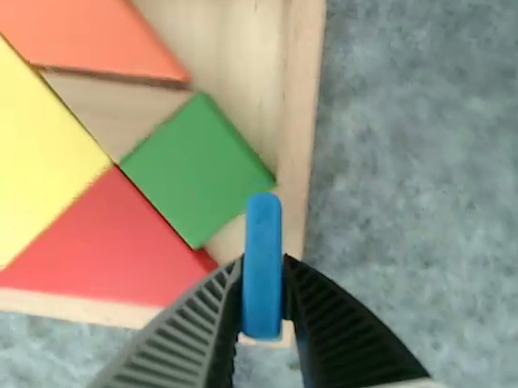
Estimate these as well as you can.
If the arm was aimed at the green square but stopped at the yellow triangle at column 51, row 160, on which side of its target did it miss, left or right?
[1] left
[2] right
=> [1] left
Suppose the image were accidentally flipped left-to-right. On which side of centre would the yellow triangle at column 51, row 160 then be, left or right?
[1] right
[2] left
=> [1] right
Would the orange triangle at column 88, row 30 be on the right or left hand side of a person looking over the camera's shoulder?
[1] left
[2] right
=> [1] left
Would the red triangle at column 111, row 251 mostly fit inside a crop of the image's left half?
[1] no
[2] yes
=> [2] yes
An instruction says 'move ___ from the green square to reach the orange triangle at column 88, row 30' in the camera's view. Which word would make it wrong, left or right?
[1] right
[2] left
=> [1] right
